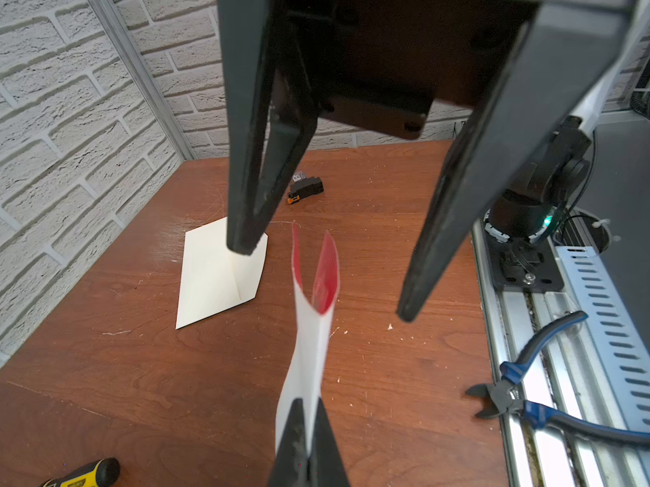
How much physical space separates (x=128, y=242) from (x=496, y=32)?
2.254 ft

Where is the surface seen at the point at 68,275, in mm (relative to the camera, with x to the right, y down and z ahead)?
(-530, 62, 530)

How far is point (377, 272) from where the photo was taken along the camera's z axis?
0.408m

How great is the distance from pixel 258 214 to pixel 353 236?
0.362 metres

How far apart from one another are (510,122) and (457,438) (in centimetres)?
29.1

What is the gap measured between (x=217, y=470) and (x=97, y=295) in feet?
1.302

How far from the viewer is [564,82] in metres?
0.067

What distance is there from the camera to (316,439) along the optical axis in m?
0.071

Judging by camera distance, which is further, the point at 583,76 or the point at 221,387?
the point at 221,387

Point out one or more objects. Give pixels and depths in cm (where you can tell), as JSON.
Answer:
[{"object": "letter", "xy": [310, 337]}, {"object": "envelope", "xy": [216, 278], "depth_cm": 44.9}]

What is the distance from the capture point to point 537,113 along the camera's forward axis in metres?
0.069

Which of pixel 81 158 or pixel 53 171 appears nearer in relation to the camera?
pixel 53 171

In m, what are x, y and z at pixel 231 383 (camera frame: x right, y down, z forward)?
(-0.118, 0.165, 0.332)

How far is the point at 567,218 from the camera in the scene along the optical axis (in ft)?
1.337

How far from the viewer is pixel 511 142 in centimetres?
7.2

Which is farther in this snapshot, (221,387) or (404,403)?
(221,387)

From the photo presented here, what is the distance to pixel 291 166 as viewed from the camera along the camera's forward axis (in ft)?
0.417

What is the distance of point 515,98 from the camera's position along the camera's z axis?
7.0 centimetres
